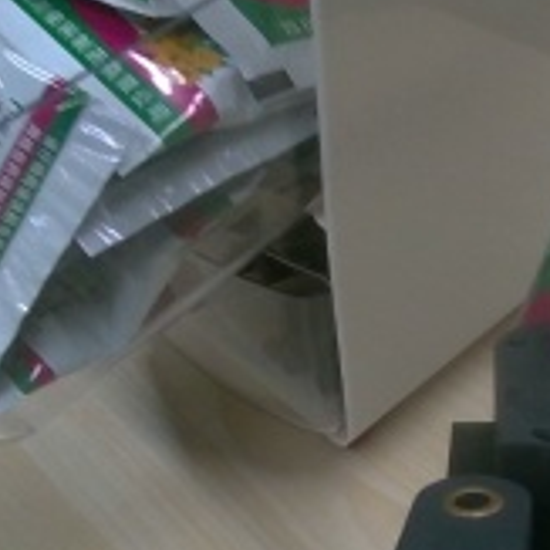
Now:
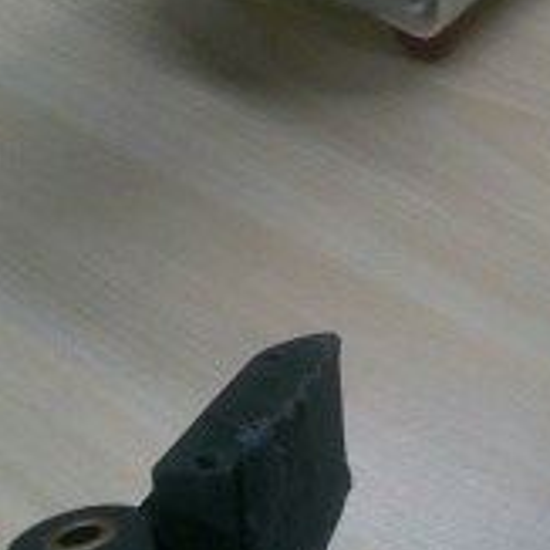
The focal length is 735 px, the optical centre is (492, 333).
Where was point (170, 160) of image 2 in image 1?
[109, 524]
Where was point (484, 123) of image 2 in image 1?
[377, 518]
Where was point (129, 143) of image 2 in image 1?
[82, 500]
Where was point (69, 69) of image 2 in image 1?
[54, 413]
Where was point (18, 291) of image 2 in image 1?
out of view
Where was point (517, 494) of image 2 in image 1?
out of view
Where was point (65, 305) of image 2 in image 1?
out of view
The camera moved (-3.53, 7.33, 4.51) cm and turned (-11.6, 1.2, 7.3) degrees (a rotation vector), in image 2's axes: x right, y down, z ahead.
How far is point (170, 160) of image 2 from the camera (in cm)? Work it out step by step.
Same point in image 1: (109, 524)
Lens distortion: small
Corrected for the turn = (109, 524) rotated by (11.6, -1.2, -7.3) degrees = (121, 419)
Shift in y = 419 - 160 = 259 px
Pixels from centre = 419 - 333 = 86 px
Depth = (focal length * move down - pixels from centre * move ahead) / shift = (735 * 7.33 - 86 * 4.51) / 259 = (5387.55 - 387.86) / 259 = 4999.69 / 259 = 19.3 cm
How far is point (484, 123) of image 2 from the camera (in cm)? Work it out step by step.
Same point in image 1: (377, 518)
Lens distortion: small
Corrected for the turn = (377, 518) rotated by (11.6, -1.2, -7.3) degrees = (379, 380)
Shift in y = 380 - 123 = 257 px
Pixels from centre = 380 - 333 = 47 px
Depth = (focal length * move down - pixels from centre * move ahead) / shift = (735 * 7.33 - 47 * 4.51) / 257 = (5387.55 - 211.97) / 257 = 5175.58 / 257 = 20.1 cm
